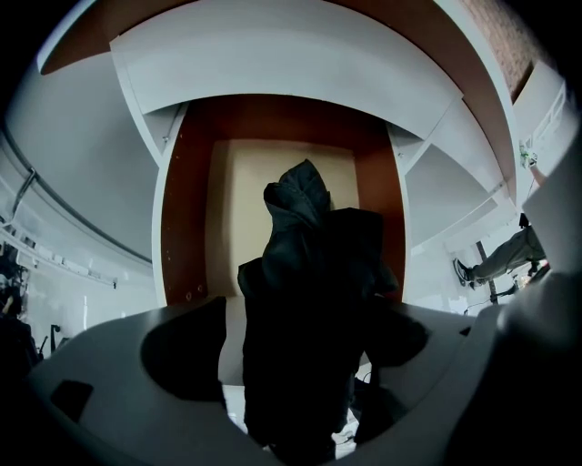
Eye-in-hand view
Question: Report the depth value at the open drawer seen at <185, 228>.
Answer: 145 millimetres

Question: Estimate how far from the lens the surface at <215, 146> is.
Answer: 204 millimetres

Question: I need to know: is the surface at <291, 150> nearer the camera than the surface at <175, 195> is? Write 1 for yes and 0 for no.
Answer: 0

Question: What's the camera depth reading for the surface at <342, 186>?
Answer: 241 millimetres

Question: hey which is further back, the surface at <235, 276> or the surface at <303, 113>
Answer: The surface at <235, 276>

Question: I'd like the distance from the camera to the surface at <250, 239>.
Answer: 212 millimetres

